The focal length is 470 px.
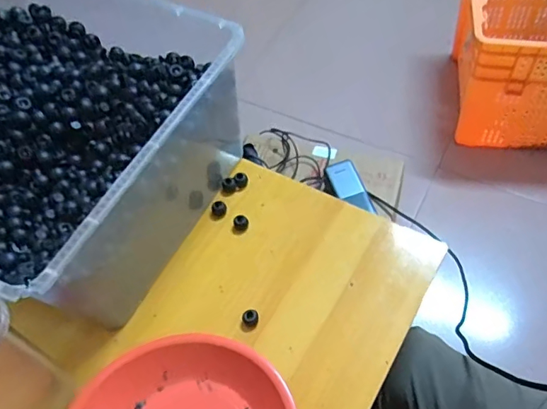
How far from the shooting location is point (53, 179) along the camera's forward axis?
0.510 meters

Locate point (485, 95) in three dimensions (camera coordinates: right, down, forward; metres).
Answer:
(0.467, -0.237, 1.015)

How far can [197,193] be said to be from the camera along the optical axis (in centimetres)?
52.4

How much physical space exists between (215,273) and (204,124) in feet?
0.473

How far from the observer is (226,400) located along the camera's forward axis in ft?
1.330

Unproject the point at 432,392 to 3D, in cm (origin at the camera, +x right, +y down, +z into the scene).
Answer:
(17.0, 20.3, 45.9)

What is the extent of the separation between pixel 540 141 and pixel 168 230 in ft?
3.133

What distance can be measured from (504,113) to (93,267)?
94.8 centimetres

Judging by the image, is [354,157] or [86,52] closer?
[86,52]

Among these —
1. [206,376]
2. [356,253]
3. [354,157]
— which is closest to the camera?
[206,376]

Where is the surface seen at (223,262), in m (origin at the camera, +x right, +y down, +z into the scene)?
(-0.048, 0.063, 0.493)

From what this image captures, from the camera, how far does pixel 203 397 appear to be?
16.19 inches

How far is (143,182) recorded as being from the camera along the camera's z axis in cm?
44.3

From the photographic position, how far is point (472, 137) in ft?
3.615

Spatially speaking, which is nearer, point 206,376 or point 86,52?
point 206,376

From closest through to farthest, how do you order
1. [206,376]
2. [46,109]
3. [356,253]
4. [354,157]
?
1. [206,376]
2. [356,253]
3. [46,109]
4. [354,157]

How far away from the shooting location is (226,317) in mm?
454

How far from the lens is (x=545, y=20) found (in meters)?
1.238

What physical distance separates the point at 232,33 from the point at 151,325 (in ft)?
0.913

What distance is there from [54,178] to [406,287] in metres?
0.360

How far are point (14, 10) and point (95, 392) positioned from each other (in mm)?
404

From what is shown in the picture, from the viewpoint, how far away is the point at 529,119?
1.026 metres
